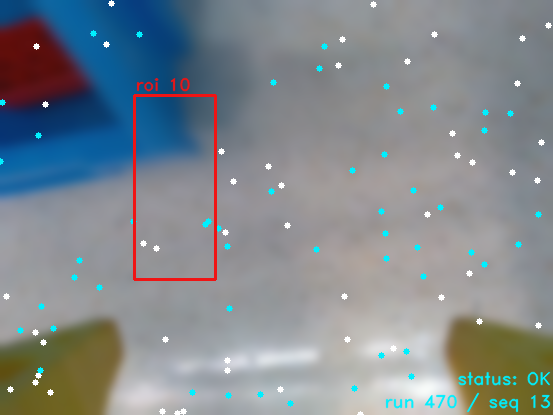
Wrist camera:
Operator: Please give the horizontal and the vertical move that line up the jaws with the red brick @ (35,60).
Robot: left 0.122 metres, then up 0.065 metres
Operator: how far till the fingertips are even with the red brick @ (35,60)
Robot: 0.113 metres
